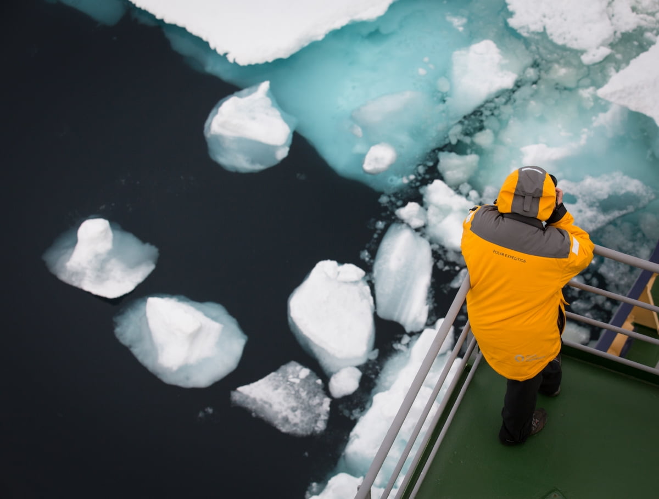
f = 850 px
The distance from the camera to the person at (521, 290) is 426 centimeters.
